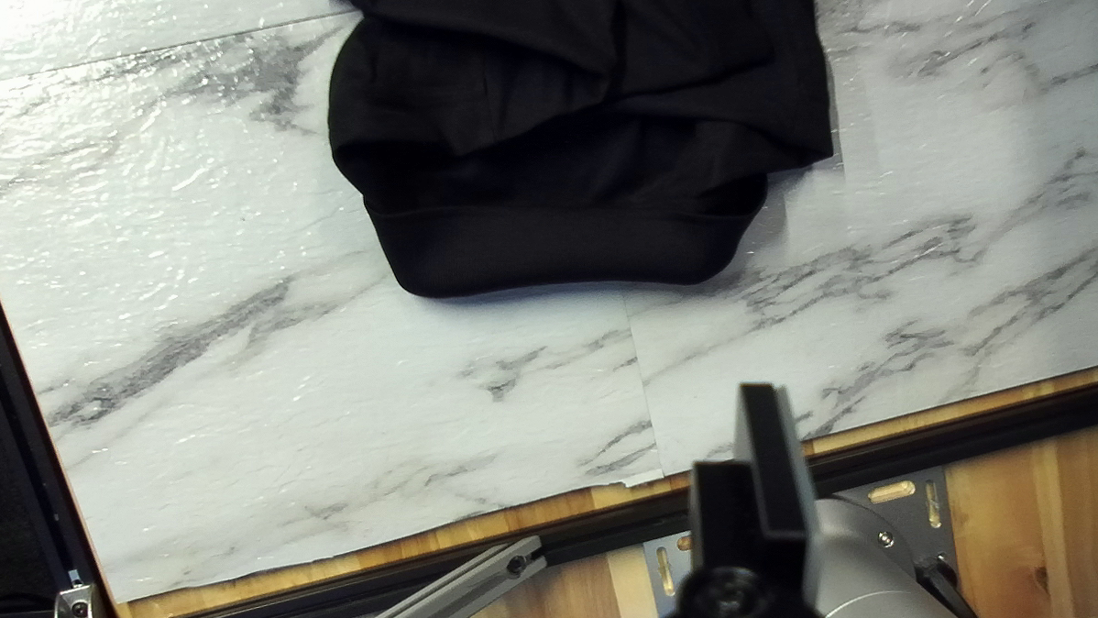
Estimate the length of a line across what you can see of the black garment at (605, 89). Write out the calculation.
Physical span ≈ 25.1 cm
Edge pixels: (331, 105), (825, 78)
Span in the image = sqrt((825 - 331)^2 + (105 - 78)^2) = 495 px
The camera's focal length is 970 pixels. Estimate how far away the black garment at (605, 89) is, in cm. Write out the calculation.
Depth = focal length * physical span / span in the image = 970 * 25.1 / 495 = 49.2 cm
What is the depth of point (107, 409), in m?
0.500
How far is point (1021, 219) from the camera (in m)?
0.558
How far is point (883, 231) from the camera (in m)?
0.547
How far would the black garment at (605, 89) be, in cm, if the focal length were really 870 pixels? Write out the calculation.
Depth = focal length * physical span / span in the image = 870 * 25.1 / 495 = 44.1 cm
